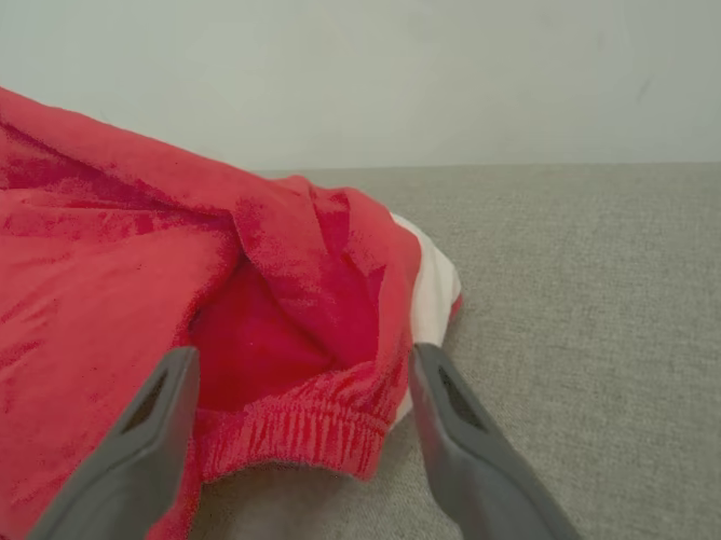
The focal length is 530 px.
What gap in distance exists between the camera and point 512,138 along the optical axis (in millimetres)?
492

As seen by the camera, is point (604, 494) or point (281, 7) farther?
point (281, 7)

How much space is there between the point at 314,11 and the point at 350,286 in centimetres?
40.6

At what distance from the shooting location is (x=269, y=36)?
0.537 m

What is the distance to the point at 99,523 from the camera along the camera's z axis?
2.55 inches

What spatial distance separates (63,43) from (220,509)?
2.199 feet

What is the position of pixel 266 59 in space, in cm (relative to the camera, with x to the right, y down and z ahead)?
(-9.4, -20.5, 55.1)

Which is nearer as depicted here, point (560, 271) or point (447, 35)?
point (560, 271)

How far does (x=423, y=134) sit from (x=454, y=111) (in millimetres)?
35

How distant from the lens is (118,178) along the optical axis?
20.2cm

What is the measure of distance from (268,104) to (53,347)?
46.8 centimetres

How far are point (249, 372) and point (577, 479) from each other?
0.102 metres

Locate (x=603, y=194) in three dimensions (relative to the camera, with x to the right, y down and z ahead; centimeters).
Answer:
(11.9, -3.6, 27.7)

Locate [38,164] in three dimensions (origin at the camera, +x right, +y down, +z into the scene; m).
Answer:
(-0.127, -0.042, 0.208)

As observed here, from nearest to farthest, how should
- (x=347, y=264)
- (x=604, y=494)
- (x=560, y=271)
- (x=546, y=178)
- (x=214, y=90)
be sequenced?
(x=604, y=494) → (x=347, y=264) → (x=560, y=271) → (x=546, y=178) → (x=214, y=90)

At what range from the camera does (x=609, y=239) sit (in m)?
0.236

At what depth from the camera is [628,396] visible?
16.0 cm

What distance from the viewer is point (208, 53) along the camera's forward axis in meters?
0.572

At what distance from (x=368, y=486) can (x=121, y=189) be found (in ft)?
0.481

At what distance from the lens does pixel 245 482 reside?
6.18 inches

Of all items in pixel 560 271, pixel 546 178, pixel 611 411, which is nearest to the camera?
pixel 611 411

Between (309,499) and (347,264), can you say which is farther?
(347,264)

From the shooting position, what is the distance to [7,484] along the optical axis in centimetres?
12.5
